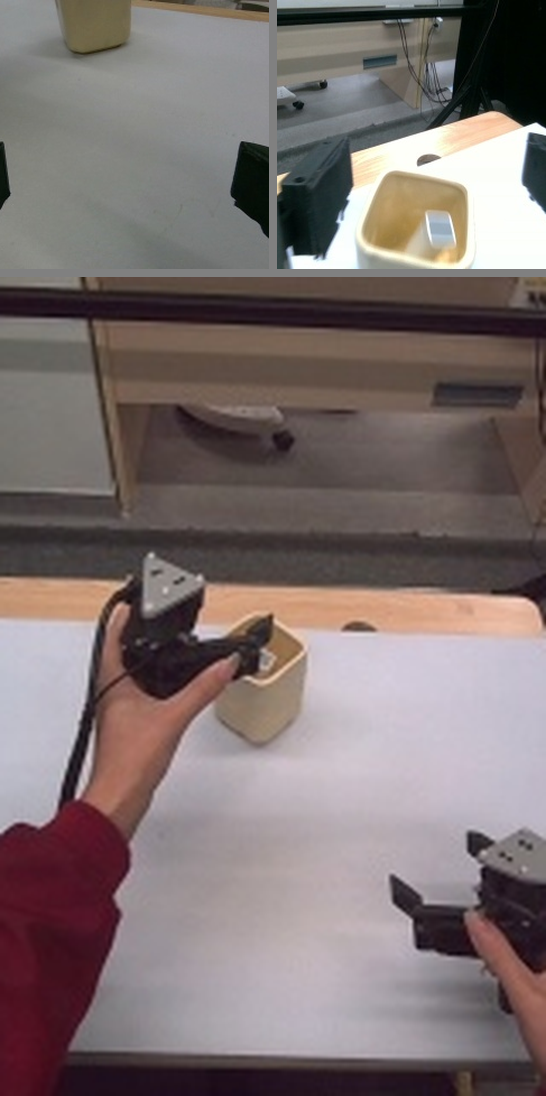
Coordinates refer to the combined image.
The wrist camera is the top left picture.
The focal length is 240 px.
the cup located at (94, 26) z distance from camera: 27.1 cm
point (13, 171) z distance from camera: 17.3 cm
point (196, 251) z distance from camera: 14.0 cm
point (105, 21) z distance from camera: 27.3 cm
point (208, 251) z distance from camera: 14.1 cm
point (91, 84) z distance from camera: 25.3 cm
